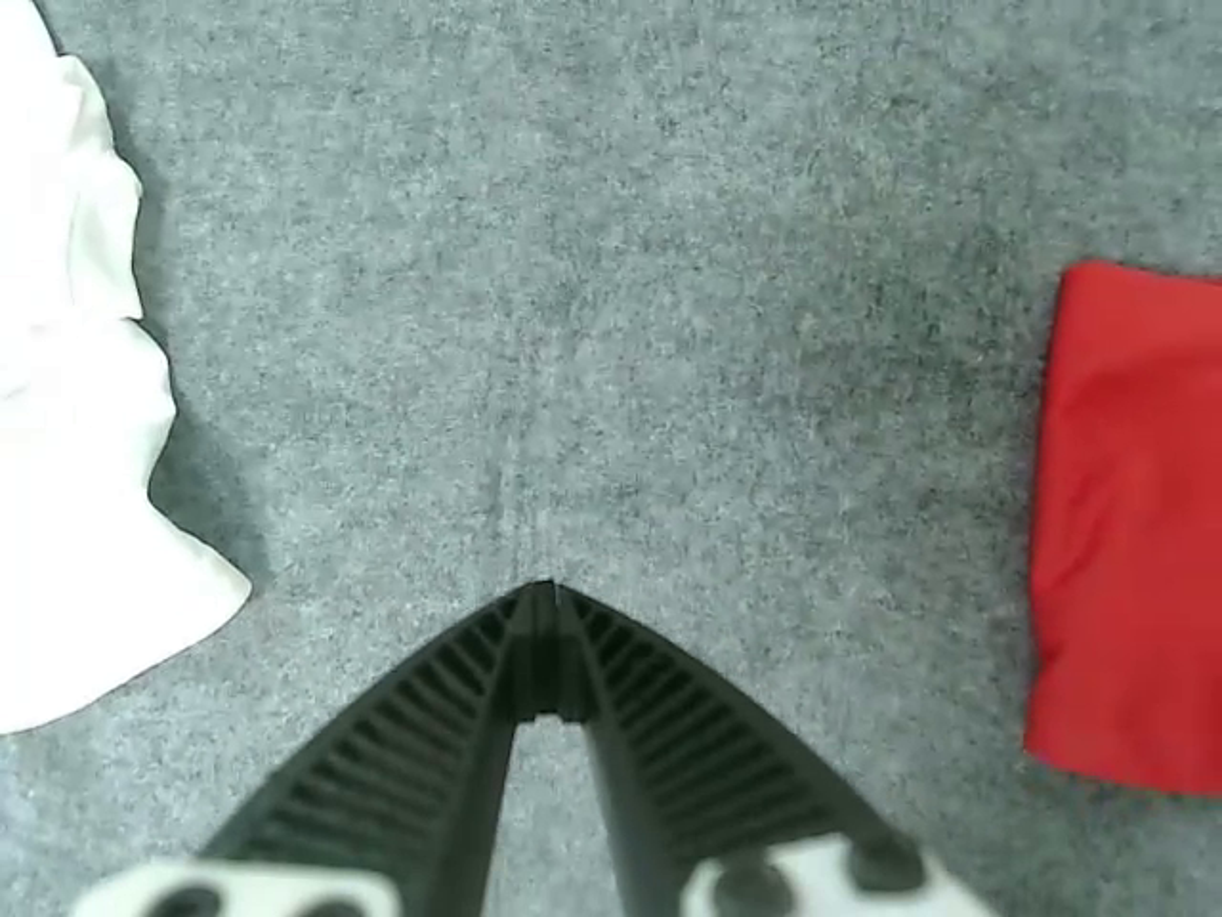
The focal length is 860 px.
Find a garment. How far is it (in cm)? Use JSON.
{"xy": [1127, 535], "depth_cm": 25.4}
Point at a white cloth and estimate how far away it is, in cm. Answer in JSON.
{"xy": [107, 591], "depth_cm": 26.5}
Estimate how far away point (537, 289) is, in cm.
27.6
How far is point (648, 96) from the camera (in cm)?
27.6
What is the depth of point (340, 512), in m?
0.281
